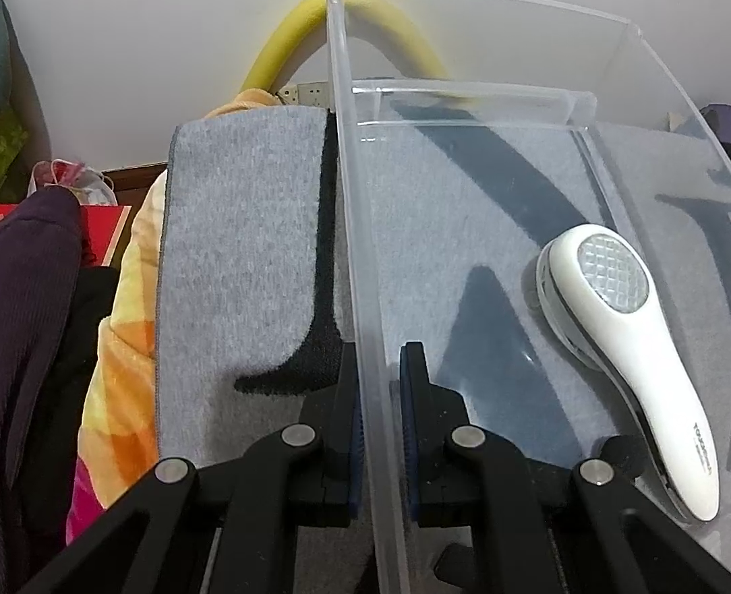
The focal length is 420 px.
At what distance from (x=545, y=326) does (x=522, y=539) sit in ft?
0.405

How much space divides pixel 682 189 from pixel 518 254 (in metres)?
0.091

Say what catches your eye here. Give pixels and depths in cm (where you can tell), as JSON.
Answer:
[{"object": "yellow foam tube", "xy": [292, 39], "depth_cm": 78.8}, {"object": "clear plastic bin", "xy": [349, 140]}]

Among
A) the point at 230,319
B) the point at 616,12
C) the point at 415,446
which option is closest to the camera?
the point at 415,446

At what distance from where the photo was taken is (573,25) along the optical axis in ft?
0.497

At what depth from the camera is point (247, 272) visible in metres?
0.168

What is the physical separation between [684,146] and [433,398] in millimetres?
164

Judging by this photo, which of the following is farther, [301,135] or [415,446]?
[301,135]

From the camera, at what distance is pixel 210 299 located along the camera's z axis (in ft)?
0.543

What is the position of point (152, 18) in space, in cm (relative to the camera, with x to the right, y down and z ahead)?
(-51.9, -63.6, 72.0)

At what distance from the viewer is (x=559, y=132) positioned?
207 mm

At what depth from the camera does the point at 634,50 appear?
0.492ft

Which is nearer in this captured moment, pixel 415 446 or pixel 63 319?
pixel 415 446

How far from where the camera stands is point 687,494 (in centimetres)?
11.6

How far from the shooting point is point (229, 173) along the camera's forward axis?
18.4 centimetres

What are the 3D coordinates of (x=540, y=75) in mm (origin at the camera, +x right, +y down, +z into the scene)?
(93, -116, 183)

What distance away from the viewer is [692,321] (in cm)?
16.2

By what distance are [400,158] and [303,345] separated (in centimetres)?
10.3
